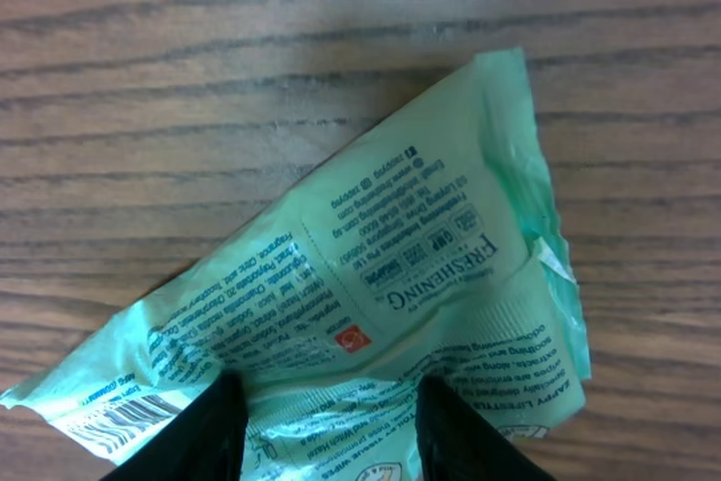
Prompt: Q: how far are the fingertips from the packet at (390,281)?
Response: Around 1.1 inches, I'd say.

